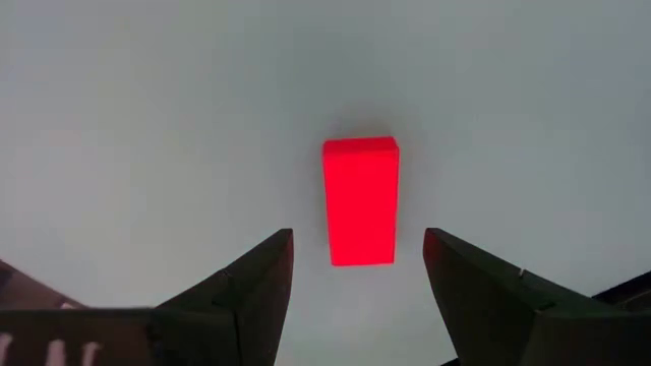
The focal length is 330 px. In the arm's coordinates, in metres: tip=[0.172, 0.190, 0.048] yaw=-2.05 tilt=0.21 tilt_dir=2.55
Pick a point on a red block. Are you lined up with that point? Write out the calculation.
Red block: at (360, 159)
Spot straight below the gripper: (354, 188)
Gap right in the image ≈ 0.002 m
Gap up in the image ≈ 0.013 m
Image right, in the arm's axes = (cos(yaw), sin(yaw)) = (cos(-2.05), sin(-2.05)) = (-0.461, -0.887)
Image up, in the arm's axes = (-sin(yaw), cos(yaw)) = (0.887, -0.461)
Move = gap right · image right + gap up · image up = 0.002 · (-0.461, -0.887) + 0.013 · (0.887, -0.461) = (0.011, -0.008) m
New position = tip + move = (0.172, 0.190) + (0.011, -0.008) = (0.183, 0.182) m
Length of the move = √(0.011² + (-0.008)²) = 0.014 m
Lined up (within 0.02 m)? 0.014 < 0.02, so yes
